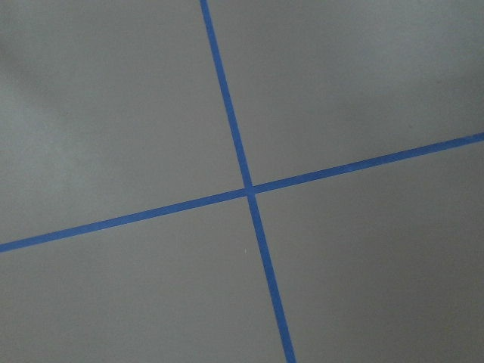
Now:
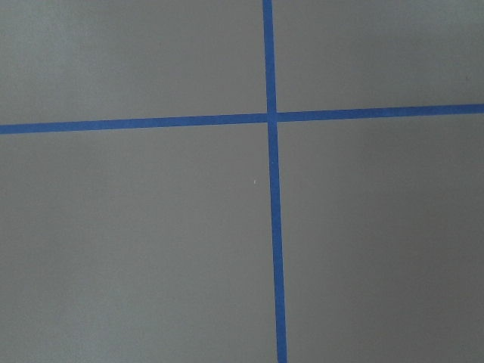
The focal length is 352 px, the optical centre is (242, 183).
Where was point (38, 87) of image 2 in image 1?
[43, 203]
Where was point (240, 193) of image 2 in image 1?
[233, 264]
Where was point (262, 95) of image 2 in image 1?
[238, 173]
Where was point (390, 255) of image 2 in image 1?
[386, 297]
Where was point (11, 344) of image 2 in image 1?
out of view
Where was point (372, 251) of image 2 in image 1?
[368, 297]
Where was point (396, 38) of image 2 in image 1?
[341, 106]
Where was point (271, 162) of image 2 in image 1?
[257, 230]
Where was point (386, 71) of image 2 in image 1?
[340, 134]
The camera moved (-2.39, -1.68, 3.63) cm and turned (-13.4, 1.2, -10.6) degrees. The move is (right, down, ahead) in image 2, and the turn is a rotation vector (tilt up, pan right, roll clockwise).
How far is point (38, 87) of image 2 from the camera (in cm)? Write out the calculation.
Match in image 1: (43, 203)
Lens distortion: small
Without the rotation = (43, 203) rotated by (13.4, -1.2, 10.6) degrees = (35, 81)
Disparity in y = 81 - 87 = -6 px, too small to triangulate
Estimated depth ~ 37.8 cm
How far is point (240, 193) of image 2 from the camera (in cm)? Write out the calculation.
Match in image 1: (233, 264)
Lens distortion: small
Without the rotation = (233, 264) rotated by (13.4, -1.2, 10.6) degrees = (219, 177)
Disparity in x = 219 - 240 = -21 px
Pixels from centre = 219 - 242 = -23 px
Depth = (focal length * move right - pixels from centre * move ahead) / disparity = (352 * (-2.39) - (-23) * 3.63) / (-21) = (-841.28 - (-83.49)) / (-21) = -757.79 / (-21) = 36.1 cm
